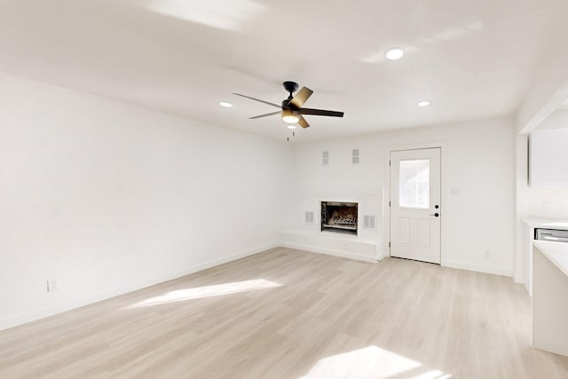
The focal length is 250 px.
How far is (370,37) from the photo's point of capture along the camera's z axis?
183 centimetres

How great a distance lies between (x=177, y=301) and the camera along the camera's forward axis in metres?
3.06

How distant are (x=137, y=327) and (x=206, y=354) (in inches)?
35.5

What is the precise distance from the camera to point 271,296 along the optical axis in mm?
3172

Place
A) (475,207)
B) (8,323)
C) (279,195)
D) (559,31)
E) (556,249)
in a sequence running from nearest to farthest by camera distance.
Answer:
1. (559,31)
2. (556,249)
3. (8,323)
4. (475,207)
5. (279,195)

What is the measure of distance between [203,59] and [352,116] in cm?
245

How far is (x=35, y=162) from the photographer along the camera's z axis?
2631 mm

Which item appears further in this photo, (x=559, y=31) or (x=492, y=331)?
(x=492, y=331)

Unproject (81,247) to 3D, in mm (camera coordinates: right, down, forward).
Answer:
(-2381, 677, 2934)

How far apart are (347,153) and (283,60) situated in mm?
3587

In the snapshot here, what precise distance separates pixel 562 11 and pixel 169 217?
438 centimetres

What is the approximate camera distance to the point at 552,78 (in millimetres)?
2092

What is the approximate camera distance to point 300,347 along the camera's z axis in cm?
217

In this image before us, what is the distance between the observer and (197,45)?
1.97 m

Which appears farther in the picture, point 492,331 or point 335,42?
point 492,331

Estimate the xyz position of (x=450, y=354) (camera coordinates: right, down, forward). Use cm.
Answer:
(138, 137, 208)

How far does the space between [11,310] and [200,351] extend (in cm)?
203

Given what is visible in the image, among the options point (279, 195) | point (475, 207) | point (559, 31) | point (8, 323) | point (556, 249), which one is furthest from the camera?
point (279, 195)

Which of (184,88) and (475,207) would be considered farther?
(475,207)

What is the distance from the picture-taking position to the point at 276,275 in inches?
155

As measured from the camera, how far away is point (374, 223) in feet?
16.8

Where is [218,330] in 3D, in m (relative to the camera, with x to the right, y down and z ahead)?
(-0.63, 1.37, 2.43)

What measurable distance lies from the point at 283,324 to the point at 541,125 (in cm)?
435
